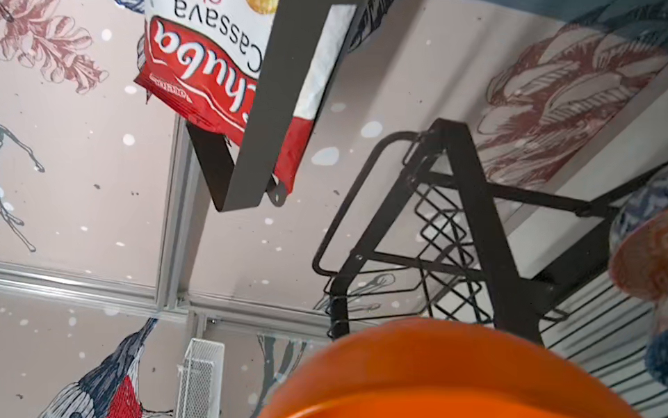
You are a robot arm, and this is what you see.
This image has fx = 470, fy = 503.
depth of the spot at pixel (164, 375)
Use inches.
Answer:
About 28.5 inches.
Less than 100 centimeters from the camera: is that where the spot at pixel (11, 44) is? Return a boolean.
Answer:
True
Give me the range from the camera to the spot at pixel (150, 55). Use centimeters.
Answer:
About 39.2 centimeters.
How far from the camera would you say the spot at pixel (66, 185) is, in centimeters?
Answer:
About 59.5 centimeters.
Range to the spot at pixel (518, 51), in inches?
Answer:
About 21.2 inches.
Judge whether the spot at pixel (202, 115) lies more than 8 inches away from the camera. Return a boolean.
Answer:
True
